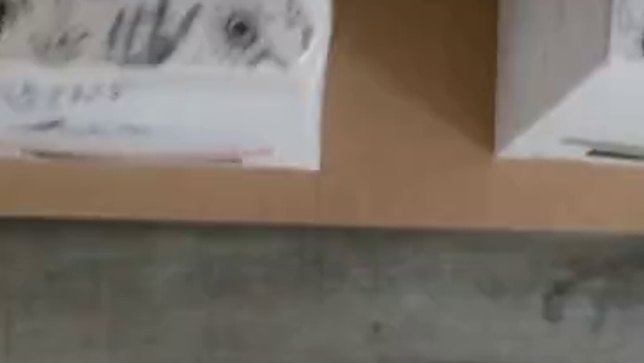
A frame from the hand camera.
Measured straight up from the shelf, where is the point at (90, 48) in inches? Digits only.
7.2
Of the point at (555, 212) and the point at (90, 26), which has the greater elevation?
point at (90, 26)
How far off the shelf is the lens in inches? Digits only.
15.2
